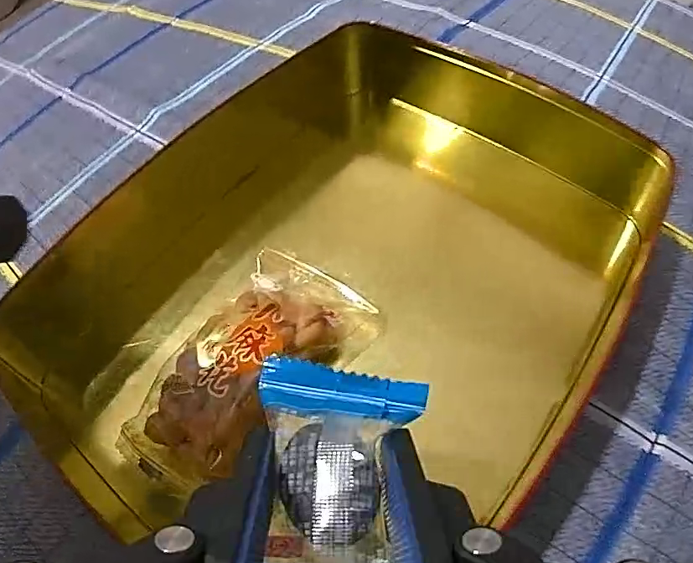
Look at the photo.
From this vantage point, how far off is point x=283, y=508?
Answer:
4.0 inches.
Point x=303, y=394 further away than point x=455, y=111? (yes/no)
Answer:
No.
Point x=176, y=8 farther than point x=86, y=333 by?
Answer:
7.3 inches.
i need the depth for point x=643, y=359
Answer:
7.3 inches.
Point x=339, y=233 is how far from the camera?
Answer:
9.0 inches.
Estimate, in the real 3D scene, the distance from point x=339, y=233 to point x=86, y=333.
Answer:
4.7 inches.
